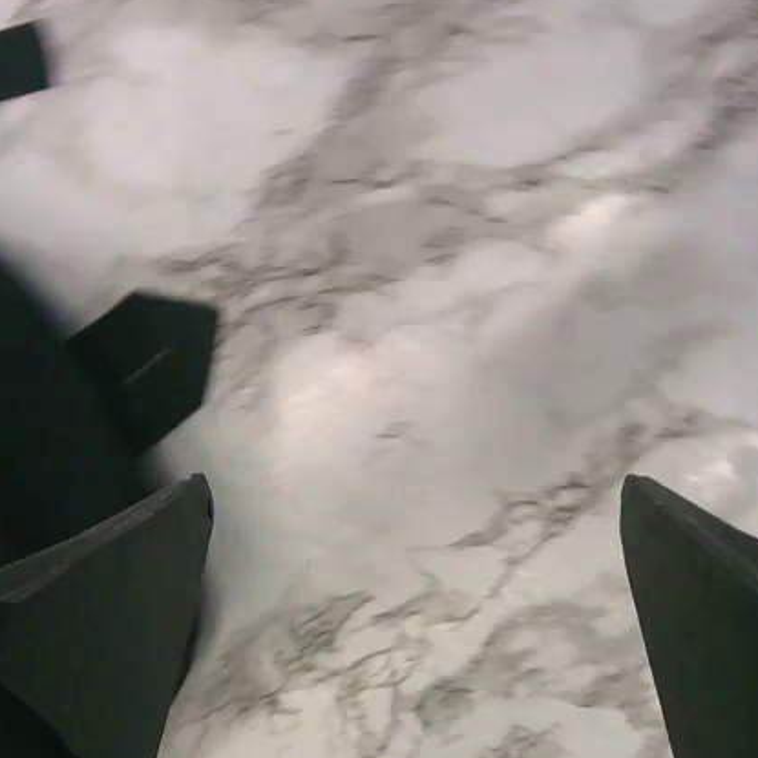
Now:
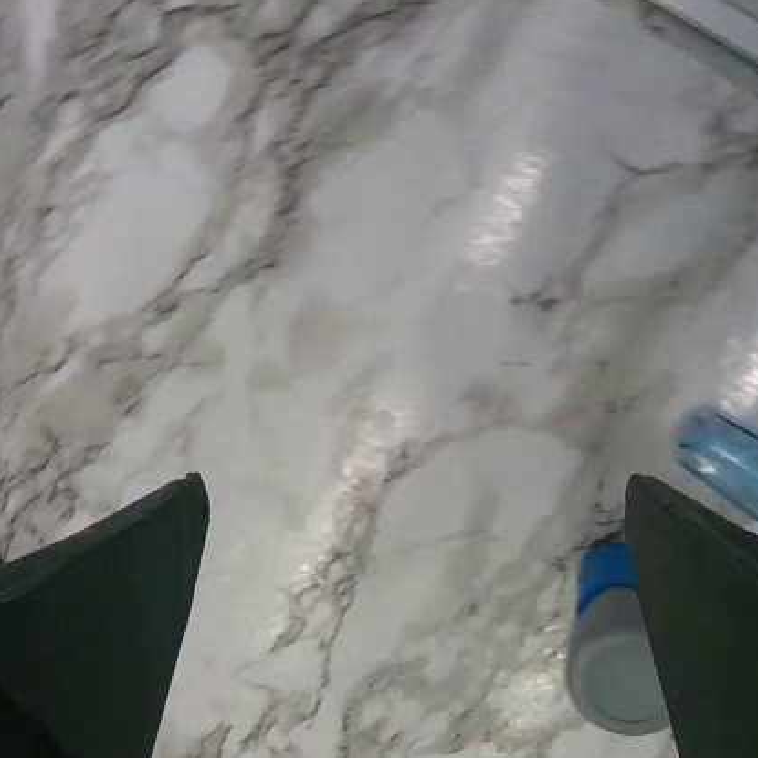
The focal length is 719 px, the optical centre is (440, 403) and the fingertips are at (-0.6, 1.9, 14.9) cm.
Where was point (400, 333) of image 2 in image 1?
[751, 308]
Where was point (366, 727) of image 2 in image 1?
[509, 651]
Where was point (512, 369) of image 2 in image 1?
out of view
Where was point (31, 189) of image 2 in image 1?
[451, 2]
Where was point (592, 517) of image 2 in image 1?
out of view
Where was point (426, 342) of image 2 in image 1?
out of view
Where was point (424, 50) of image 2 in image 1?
out of view
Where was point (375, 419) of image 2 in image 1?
[681, 375]
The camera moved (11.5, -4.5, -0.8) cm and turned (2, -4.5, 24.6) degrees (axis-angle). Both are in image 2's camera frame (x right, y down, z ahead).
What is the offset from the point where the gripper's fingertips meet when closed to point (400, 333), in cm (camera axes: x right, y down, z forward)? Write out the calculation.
In image 1: (751, 308)
Lens distortion: small
Without the rotation = (751, 308) rotated by (-2, 4.5, -24.6) degrees = (751, 194)
Parallax in x = 751 - 400 = 351 px
Pixels from centre = 751 - 440 = 311 px
Depth = (focal length * move right - pixels from centre * move ahead) / parallax = (719 * 11.5 - 311 * (-0.8)) / 351 = (8268.5 - (-248.8)) / 351 = 8517.3 / 351 = 24.3 cm
Right of the camera = (x - centre x) * depth / focal length = (400 - 440) * 24.3 / 719 = -1.4 cm
Down from the camera = (y - centre y) * depth / focal length = (333 - 403) * 24.3 / 719 = -2.4 cm
Offset = (right, down, depth) - fingertips = (-1.4, -2.4, 24.3) - (-0.6, 1.9, 14.9) = (-0.8, -4.3, 9.4) cm
Would the fingertips close on that exact spot? no
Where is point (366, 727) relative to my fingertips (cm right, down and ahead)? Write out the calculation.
In image 1: (509, 651)
Lens distortion: small
Without the rotation = (509, 651) rotated by (-2, 4.5, -24.6) degrees = (672, 618)
Parallax in x = 672 - 366 = 306 px
Pixels from centre = 672 - 440 = 232 px
Depth = (focal length * move right - pixels from centre * move ahead) / parallax = (719 * 11.5 - 232 * (-0.8)) / 306 = (8268.5 - (-185.6)) / 306 = 8454.1 / 306 = 27.6 cm
Right of the camera: about -2.9 cm
Down from the camera: about 12.6 cm
Offset = (right, down, depth) - fingertips = (-2.9, 12.6, 27.6) - (-0.6, 1.9, 14.9) = (-2.3, 10.7, 12.7) cm
Would the fingertips close on that exact spot? no
